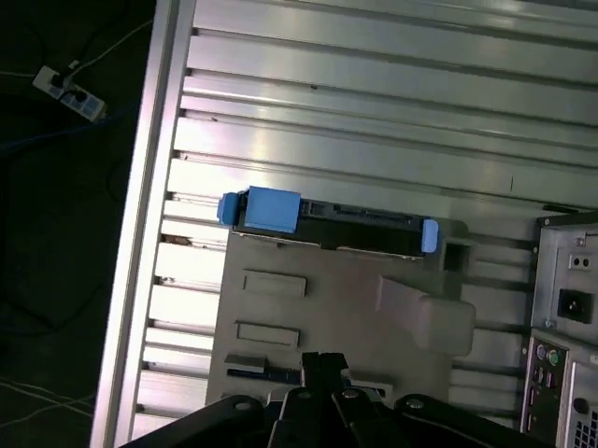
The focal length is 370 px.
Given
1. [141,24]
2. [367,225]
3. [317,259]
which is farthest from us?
[141,24]

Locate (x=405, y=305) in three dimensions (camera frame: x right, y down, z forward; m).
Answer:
(0.071, 0.051, 0.245)

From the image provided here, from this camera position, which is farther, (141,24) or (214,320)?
(141,24)

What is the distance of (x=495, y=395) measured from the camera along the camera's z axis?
1.110 feet

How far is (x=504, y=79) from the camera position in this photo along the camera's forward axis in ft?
1.148

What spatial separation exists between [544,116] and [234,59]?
0.297m

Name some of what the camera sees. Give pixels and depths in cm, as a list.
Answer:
- disk (355, 229): 18.9 cm
- holder tray (350, 285): 33.2 cm

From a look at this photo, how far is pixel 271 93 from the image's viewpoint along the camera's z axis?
34.8 cm

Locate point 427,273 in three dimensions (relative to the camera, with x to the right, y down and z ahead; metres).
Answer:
(0.118, 0.041, 0.334)

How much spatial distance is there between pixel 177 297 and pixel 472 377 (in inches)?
11.06

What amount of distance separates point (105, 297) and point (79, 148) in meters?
0.473

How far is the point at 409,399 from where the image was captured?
0.367 ft

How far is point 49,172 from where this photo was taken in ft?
3.774

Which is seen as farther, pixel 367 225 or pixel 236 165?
pixel 236 165

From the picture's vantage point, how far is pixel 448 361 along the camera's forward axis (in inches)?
13.06

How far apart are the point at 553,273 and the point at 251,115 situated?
1.012 ft

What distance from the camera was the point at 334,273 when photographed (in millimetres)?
332

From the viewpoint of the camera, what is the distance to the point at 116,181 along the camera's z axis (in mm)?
1155
